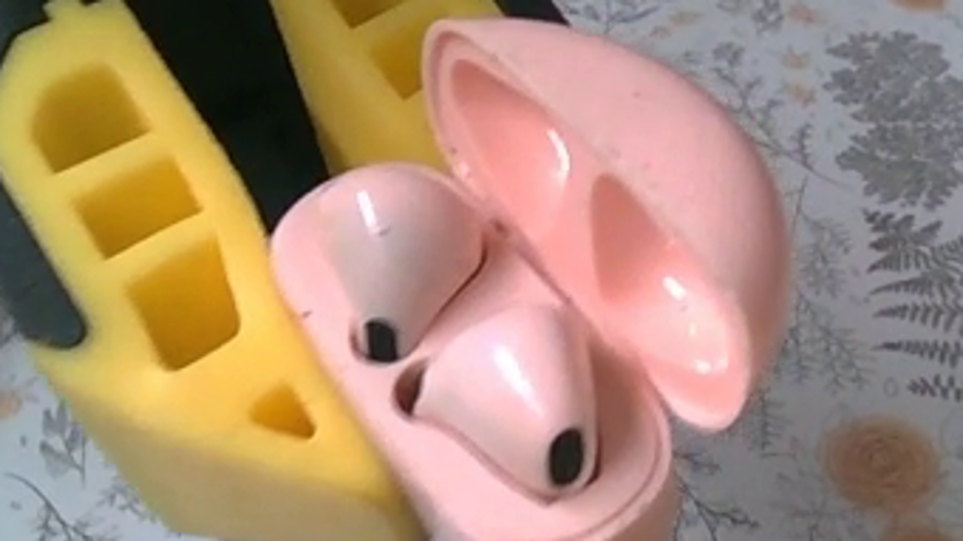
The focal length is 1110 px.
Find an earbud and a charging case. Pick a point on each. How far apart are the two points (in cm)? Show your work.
Earbud: at (403, 239), depth ≈ 9.6 cm
Charging case: at (630, 202), depth ≈ 9.3 cm
Offset in the image plane ≈ 2.0 cm
Depth offset = 9.6 - 9.3 = 0.3 cm
Distance = sqrt(offset in the image plane^2 + depth offset^2) = sqrt(2.0^2 + 0.3^2) = 2.0 cm
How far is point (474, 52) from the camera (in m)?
0.101
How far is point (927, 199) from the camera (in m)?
0.483
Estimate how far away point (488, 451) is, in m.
0.091
